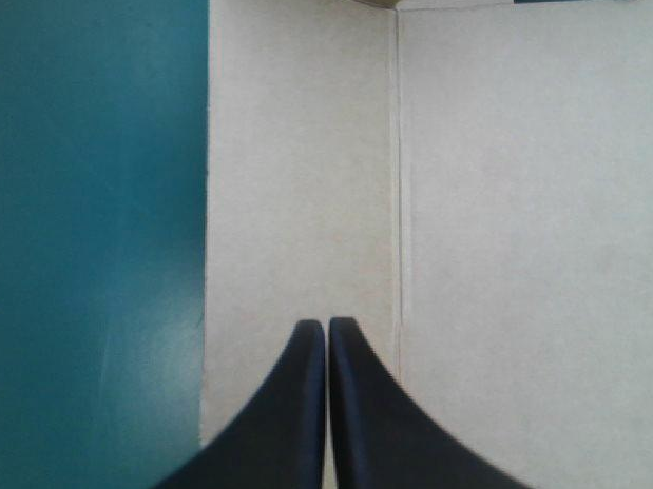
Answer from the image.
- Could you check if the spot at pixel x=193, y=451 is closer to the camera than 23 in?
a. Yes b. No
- a. Yes
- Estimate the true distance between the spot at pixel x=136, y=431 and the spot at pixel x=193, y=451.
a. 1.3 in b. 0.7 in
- a. 1.3 in
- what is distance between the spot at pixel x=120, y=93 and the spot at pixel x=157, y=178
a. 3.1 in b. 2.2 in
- b. 2.2 in
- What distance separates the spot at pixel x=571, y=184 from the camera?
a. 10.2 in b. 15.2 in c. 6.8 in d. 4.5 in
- a. 10.2 in
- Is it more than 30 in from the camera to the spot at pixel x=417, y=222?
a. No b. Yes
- a. No
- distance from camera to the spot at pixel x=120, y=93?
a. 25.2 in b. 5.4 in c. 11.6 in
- c. 11.6 in
